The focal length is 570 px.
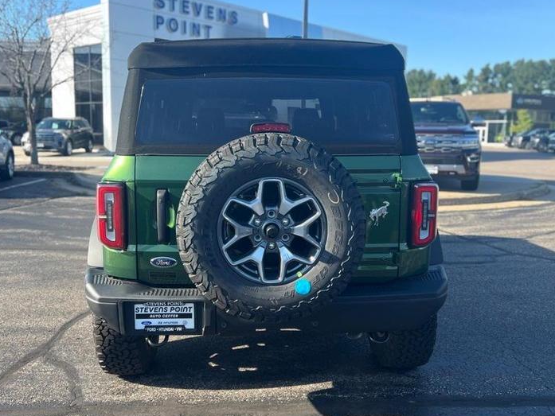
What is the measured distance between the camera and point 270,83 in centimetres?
355

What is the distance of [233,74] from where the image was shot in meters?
3.52

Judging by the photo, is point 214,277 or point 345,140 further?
point 345,140

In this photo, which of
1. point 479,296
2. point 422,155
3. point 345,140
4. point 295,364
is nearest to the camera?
point 345,140

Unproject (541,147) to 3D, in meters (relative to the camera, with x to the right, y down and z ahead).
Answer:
(18.83, -4.34, 41.07)

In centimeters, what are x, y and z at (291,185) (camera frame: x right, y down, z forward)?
(8, -12, 300)

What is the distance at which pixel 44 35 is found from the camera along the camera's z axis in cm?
1817

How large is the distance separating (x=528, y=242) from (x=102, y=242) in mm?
6976

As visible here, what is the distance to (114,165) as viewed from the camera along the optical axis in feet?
11.0

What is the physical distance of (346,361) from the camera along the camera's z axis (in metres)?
4.18

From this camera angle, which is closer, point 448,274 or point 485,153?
point 448,274

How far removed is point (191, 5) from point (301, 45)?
2667 centimetres

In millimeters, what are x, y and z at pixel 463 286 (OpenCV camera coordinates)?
(1968, 831, 6089)

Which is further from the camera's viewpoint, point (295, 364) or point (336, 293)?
point (295, 364)

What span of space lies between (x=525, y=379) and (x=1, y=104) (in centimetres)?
4124

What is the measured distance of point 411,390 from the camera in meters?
3.74

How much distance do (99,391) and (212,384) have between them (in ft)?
2.35

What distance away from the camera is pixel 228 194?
2938 millimetres

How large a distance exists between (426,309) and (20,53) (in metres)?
16.6

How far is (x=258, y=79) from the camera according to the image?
3541 mm

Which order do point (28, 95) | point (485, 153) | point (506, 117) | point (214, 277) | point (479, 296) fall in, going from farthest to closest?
point (506, 117), point (485, 153), point (28, 95), point (479, 296), point (214, 277)

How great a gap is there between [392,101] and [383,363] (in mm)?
1800

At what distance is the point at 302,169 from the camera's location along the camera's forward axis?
293 centimetres
